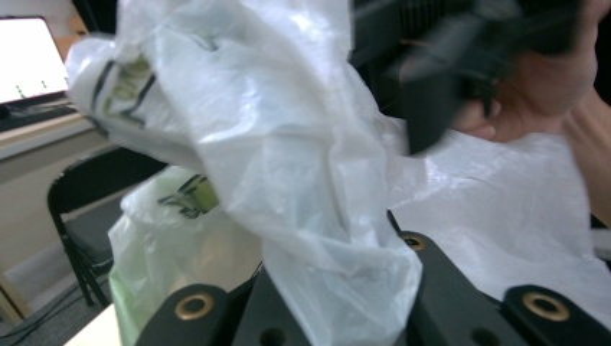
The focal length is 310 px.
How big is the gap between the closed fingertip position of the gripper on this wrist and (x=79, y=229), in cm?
135.4

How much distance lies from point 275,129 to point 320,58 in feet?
0.06

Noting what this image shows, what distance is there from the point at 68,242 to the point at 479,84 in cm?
124.8

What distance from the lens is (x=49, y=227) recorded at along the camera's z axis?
139.9 centimetres

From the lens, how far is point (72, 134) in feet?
4.68

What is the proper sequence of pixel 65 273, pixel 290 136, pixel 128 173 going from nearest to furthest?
pixel 290 136
pixel 128 173
pixel 65 273

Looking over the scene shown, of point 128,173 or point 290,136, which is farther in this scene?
point 128,173

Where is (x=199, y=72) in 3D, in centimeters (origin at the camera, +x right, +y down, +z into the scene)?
(-2.3, -2.2, 6.8)

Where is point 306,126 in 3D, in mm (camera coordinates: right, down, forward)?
(0, -10, 66)

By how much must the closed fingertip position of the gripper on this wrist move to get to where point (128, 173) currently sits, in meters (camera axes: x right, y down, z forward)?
(-0.598, -0.006, 0.922)

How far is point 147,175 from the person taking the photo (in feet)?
3.63

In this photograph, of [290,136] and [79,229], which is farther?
[79,229]

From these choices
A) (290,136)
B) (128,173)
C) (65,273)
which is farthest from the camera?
(65,273)

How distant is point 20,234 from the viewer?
1.30 m

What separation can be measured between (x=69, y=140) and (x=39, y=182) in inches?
8.56

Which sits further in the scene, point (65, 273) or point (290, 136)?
point (65, 273)

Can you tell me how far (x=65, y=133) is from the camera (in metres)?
1.38

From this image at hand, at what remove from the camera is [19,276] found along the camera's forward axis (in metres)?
1.33

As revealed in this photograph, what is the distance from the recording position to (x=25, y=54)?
1.44 m

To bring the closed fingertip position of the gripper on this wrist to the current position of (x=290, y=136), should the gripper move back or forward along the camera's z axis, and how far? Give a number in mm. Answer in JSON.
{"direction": "back", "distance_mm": 48}

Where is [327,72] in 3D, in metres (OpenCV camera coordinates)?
(0.005, -0.021, 0.066)

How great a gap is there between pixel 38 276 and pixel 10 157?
54.4cm

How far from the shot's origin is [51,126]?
1334 millimetres

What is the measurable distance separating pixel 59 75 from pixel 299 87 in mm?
2008

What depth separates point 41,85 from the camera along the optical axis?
1.51 m
